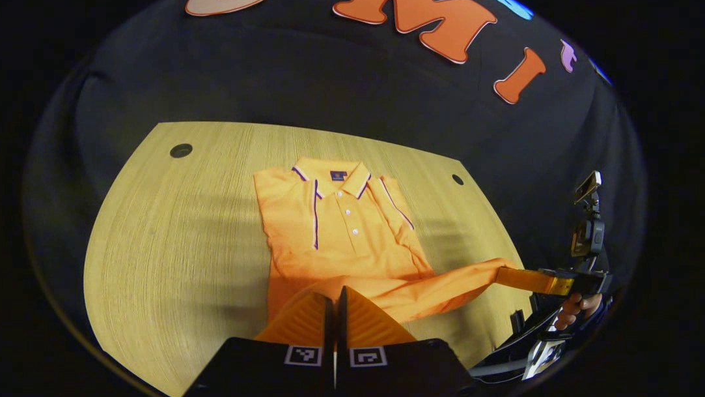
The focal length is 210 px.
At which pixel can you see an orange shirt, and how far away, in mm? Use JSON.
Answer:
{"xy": [335, 233], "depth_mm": 365}

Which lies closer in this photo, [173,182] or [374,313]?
[374,313]

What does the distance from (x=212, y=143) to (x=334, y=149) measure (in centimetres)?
33.6

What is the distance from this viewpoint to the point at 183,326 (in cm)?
15.1

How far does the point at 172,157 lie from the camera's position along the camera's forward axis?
351 mm

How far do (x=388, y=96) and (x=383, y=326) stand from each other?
1.928ft

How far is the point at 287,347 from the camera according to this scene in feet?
0.204

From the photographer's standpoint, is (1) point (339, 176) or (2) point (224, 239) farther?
(1) point (339, 176)

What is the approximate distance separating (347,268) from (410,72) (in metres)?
0.549

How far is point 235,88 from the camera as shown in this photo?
412 mm

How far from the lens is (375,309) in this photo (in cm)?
11.1

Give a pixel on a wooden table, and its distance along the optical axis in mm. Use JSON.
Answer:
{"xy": [179, 239], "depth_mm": 242}

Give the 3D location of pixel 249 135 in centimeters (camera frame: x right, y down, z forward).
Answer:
(-27.7, -19.9, 49.6)

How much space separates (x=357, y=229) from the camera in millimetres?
389

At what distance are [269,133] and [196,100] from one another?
258mm

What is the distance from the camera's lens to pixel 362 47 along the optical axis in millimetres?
376

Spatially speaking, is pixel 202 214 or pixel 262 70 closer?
pixel 202 214

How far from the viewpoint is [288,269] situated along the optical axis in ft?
0.911

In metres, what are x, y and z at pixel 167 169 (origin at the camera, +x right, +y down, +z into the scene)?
(-0.410, -0.078, 0.326)
